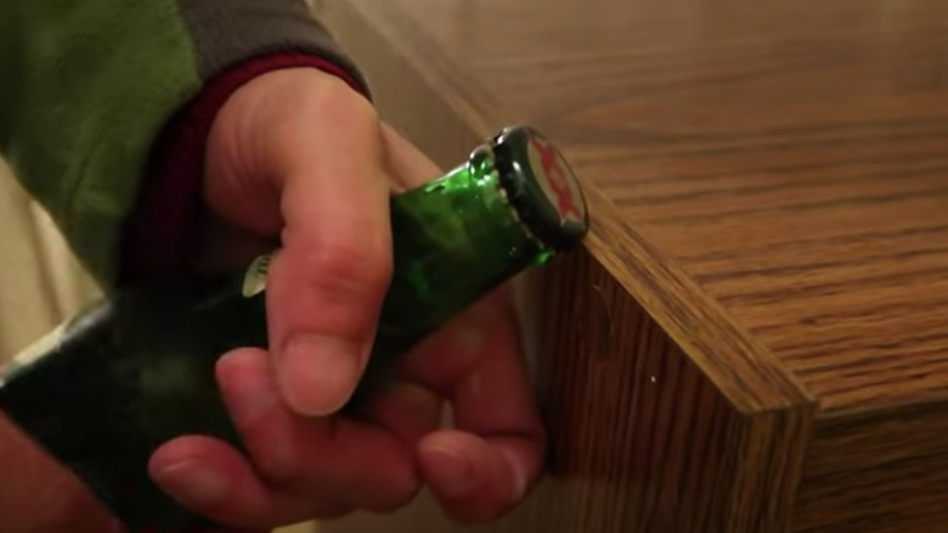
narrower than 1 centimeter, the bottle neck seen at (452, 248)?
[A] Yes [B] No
B
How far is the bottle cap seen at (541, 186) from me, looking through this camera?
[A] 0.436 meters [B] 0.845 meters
A
